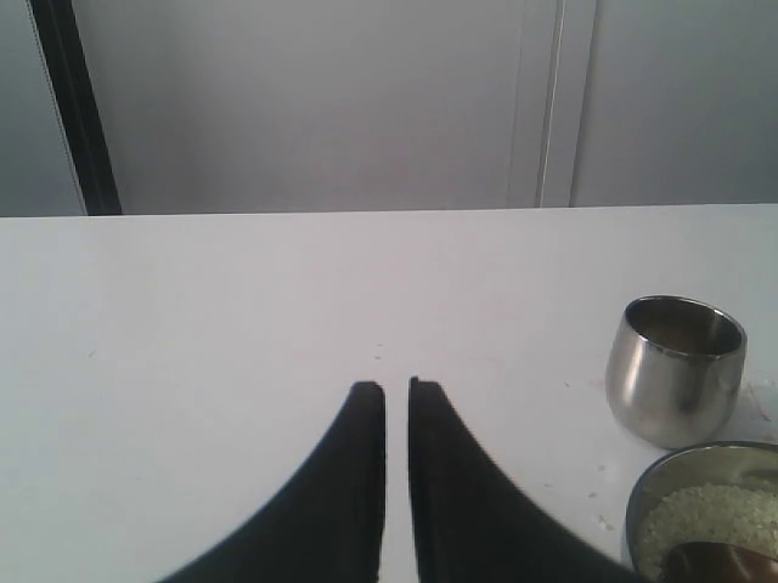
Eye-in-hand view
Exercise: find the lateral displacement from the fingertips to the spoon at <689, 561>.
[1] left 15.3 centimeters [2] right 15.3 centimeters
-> 2
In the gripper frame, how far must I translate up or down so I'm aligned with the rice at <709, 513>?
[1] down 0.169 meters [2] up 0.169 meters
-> 1
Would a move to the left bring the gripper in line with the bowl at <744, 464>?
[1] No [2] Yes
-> 1
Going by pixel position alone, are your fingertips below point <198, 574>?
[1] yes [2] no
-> 2
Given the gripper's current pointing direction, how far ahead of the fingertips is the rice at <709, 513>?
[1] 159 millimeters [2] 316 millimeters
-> 1
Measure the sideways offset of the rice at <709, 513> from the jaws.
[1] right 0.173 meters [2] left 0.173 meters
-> 1
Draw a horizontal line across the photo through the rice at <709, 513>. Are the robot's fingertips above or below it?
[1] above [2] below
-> 1
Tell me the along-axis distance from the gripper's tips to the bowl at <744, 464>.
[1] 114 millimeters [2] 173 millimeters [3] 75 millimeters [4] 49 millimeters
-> 2
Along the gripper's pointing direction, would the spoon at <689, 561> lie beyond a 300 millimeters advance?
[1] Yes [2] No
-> 2
